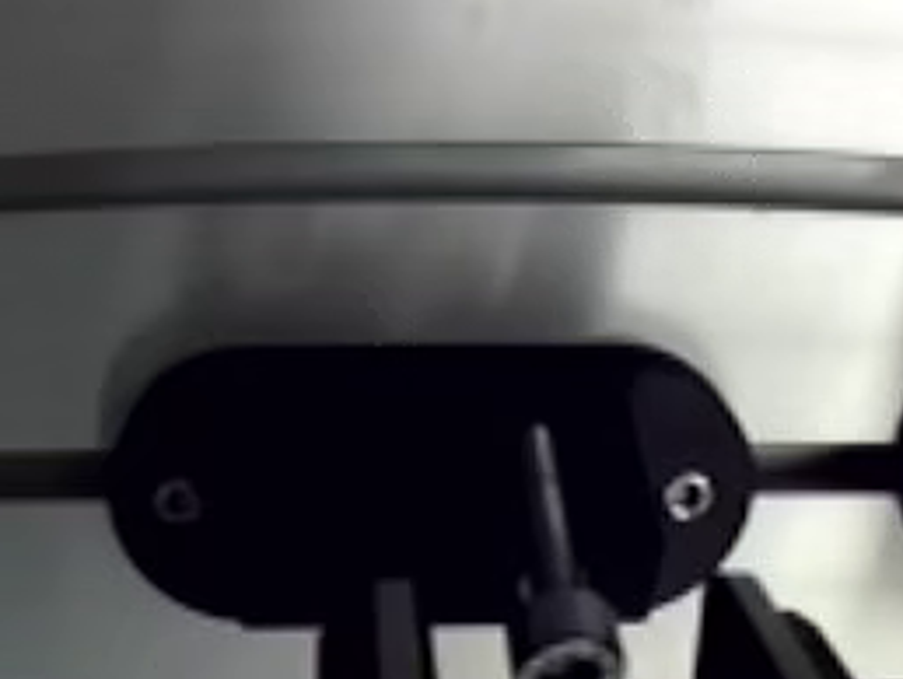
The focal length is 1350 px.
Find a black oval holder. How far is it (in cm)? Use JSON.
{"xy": [253, 495], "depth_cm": 21.1}
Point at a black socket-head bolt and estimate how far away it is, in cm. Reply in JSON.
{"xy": [565, 642], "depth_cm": 17.2}
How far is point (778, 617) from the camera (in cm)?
16.1
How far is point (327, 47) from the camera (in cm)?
19.2
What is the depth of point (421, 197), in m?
0.205
